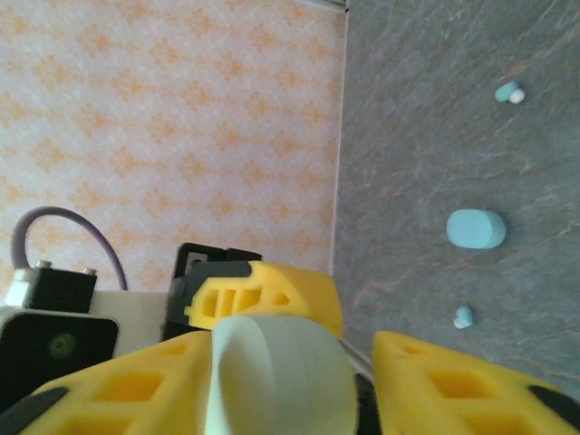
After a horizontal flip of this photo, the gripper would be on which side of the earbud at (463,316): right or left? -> right
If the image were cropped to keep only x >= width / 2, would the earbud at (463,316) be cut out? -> no
